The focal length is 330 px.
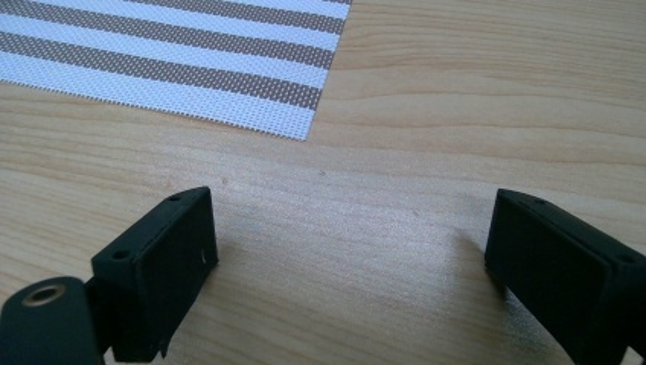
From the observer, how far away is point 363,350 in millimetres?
90

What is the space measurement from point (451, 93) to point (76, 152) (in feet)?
0.474

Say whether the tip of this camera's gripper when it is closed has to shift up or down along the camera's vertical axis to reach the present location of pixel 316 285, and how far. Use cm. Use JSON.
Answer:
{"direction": "down", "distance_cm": 2.4}

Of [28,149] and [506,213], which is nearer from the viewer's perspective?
[506,213]

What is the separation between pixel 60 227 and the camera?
106 mm

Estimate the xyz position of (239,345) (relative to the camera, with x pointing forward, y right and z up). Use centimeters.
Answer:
(9.0, -2.2, -4.5)

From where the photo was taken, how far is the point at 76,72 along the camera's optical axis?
0.454 ft

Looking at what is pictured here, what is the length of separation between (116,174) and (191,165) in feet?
0.085

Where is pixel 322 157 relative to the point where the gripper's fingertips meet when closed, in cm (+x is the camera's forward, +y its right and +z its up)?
(0.7, -0.9, 1.5)

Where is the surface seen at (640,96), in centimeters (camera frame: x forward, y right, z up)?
(13.5, 13.0, 3.5)

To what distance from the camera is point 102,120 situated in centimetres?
12.6

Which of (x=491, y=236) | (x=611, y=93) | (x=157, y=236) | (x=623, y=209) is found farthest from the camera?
(x=611, y=93)

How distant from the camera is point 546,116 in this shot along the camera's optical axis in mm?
129

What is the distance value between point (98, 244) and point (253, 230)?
49 millimetres

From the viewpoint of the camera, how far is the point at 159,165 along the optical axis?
11.7cm

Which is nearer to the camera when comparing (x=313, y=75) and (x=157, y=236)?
(x=157, y=236)

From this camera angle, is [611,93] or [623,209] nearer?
[623,209]

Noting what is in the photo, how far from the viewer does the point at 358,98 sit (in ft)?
0.434

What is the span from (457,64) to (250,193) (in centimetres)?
10.4

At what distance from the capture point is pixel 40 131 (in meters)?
0.124

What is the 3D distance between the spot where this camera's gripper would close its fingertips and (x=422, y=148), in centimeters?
3.5

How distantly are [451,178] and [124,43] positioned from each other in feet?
0.494

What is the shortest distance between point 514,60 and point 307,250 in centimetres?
12.3

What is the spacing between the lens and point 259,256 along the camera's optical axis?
102 millimetres

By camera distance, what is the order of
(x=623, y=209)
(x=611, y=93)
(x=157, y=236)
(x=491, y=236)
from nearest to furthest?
(x=157, y=236)
(x=491, y=236)
(x=623, y=209)
(x=611, y=93)

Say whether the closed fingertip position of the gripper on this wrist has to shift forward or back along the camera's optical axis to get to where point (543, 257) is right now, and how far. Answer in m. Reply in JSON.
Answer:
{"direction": "back", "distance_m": 0.043}

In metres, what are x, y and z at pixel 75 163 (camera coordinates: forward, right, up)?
(0.117, -0.088, 0.007)
